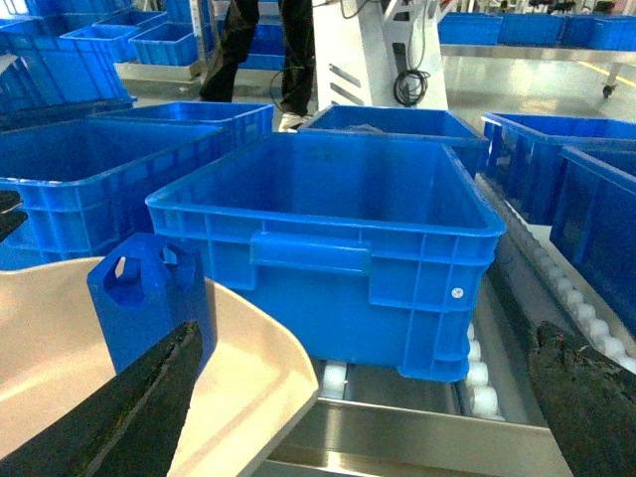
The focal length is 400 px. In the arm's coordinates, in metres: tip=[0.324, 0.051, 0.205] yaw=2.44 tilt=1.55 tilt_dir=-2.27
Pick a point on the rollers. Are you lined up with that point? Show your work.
Rollers: at (477, 382)
Spot straight below the gripper: below the image
Offset right in the image ≈ 0.148 m
Offset up in the image ≈ 0.203 m
Image right, in the arm's axes = (cos(yaw), sin(yaw)) = (cos(2.44), sin(2.44)) = (-0.764, 0.645)
Image up, in the arm's axes = (-sin(yaw), cos(yaw)) = (-0.645, -0.764)
Move = offset right × image right + offset up × image up = 0.148 × (-0.764, 0.645) + 0.203 × (-0.645, -0.764) = (-0.244, -0.060) m
Goal = tip + move = (0.324, 0.051) + (-0.244, -0.060) = (0.080, -0.009) m
Distance to move = √((-0.244)² + (-0.060)²) = 0.251 m
Lined up (within 0.02 m)? 0.251 ≥ 0.02, so no
